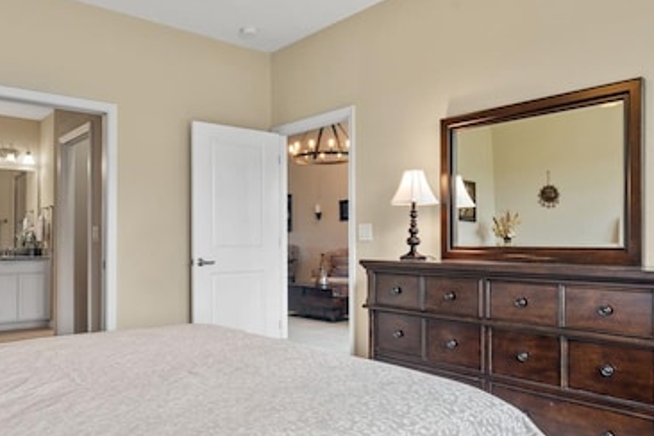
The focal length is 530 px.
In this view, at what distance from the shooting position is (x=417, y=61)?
3739 mm

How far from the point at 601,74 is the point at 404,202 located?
1.17m

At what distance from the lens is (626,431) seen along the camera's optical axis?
88.8 inches

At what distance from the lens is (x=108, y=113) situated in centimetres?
382

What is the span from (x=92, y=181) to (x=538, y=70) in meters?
3.54

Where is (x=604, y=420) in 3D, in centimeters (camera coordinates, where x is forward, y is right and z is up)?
(231, 114, -85)

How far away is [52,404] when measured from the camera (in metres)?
1.14

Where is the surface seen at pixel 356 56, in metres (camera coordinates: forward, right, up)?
(4.14, 0.19, 1.19)

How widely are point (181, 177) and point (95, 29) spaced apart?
48.2 inches

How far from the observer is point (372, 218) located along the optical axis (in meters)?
3.96

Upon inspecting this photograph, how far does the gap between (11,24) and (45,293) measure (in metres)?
3.79

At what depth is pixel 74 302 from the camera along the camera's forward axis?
5.27 meters

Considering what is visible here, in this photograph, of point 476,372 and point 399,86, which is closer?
point 476,372

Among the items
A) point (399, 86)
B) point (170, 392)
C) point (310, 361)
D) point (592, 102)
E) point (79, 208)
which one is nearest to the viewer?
point (170, 392)

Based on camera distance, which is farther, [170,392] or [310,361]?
[310,361]

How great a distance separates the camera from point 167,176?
4.11m

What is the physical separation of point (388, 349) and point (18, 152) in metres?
5.83

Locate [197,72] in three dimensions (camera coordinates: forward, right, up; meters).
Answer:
(4.37, -1.08, 1.18)

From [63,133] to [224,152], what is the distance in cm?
239

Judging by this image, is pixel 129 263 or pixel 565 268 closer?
pixel 565 268

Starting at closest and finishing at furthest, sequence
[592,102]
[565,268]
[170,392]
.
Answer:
[170,392] < [565,268] < [592,102]

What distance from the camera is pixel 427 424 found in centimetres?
112

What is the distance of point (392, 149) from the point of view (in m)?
3.86
